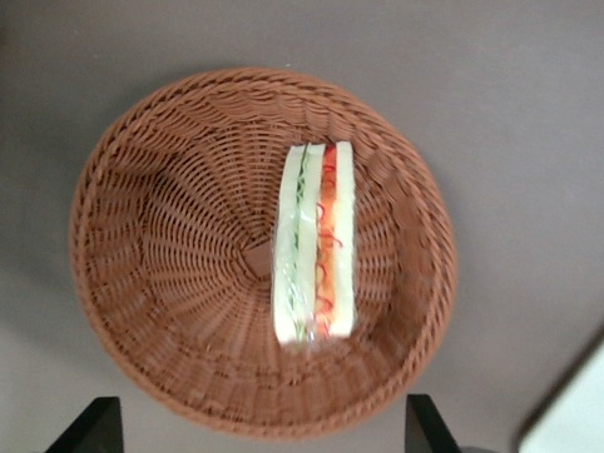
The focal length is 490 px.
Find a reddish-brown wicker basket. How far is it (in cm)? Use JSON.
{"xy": [157, 250], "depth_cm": 40.8}
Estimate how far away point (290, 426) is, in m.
0.40
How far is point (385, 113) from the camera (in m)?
0.37
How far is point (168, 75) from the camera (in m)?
0.38
